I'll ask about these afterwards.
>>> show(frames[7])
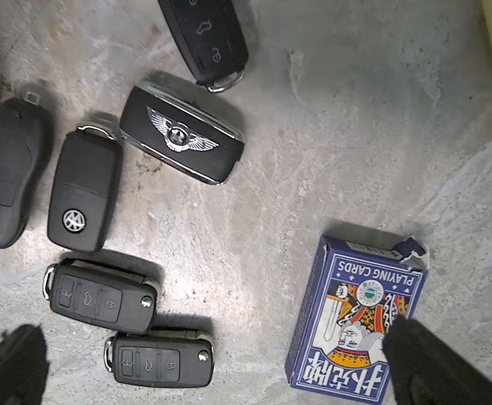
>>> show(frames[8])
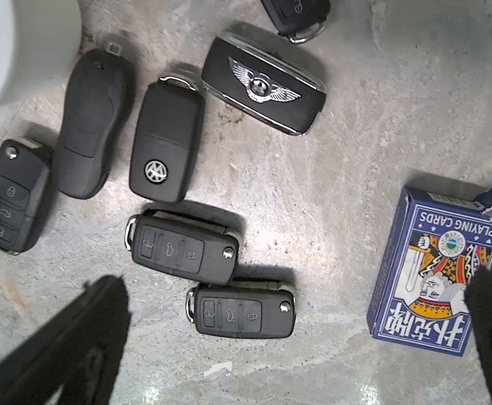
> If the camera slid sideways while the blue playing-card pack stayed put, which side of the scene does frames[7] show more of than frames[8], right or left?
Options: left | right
right
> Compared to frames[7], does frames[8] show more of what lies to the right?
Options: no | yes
no
